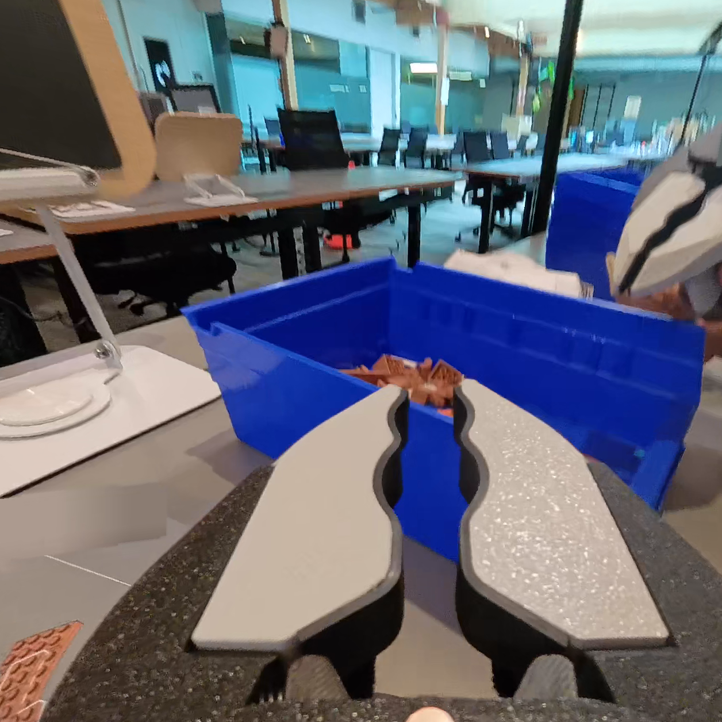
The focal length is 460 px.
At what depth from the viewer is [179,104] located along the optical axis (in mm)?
2513

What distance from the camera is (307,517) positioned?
8.3cm

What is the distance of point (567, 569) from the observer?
0.06m

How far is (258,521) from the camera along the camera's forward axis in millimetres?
83

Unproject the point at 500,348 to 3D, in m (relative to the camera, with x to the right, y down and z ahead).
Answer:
(0.126, -0.007, 0.396)

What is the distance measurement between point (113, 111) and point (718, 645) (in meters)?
0.53

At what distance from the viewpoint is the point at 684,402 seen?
29.7 cm

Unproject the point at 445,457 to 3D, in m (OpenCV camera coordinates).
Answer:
(0.042, 0.048, 0.210)

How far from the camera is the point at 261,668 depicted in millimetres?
58

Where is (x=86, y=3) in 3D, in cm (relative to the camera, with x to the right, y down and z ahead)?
(-20.4, -27.0, 44.7)

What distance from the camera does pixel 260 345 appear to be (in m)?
0.28

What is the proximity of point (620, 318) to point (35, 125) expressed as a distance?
0.46 metres

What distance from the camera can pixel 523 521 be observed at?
0.07 metres

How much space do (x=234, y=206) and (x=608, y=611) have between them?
6.483 feet

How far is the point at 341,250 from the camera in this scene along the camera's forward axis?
4.45 meters
